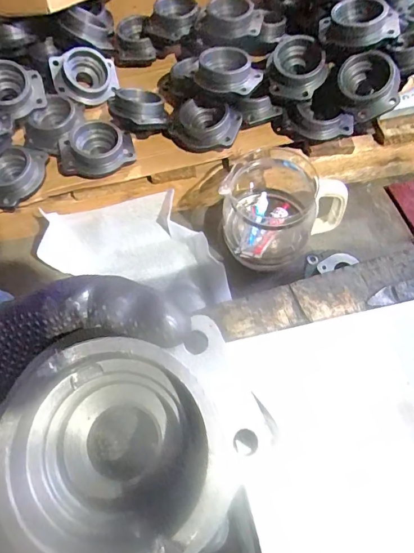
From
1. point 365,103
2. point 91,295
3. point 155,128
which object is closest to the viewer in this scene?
point 91,295

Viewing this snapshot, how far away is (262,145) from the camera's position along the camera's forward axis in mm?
714

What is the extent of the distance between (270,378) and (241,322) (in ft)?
0.216

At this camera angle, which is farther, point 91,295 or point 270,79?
point 270,79

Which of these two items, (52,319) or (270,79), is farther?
(270,79)

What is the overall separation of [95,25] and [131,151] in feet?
0.937

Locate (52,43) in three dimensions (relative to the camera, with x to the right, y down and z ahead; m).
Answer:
(-0.295, -0.445, 0.770)

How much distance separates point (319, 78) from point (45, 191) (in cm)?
49.0

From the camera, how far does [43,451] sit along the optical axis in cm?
16.3

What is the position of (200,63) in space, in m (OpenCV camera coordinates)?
(-0.010, -0.343, 0.653)

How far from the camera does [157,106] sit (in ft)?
2.269

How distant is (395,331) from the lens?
38.5 cm

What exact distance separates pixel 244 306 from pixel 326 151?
42.9cm

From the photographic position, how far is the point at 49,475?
0.164m

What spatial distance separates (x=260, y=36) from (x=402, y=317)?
57.8cm

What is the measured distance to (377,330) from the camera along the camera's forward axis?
15.19 inches

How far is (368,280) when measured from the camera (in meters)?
0.421

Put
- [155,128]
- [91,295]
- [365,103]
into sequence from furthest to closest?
[155,128]
[365,103]
[91,295]

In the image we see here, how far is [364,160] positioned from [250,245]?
27.2 cm

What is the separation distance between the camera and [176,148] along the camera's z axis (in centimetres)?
72.2

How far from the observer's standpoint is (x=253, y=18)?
687mm

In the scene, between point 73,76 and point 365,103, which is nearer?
point 365,103

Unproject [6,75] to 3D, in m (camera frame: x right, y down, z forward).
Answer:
(-0.339, -0.340, 0.682)
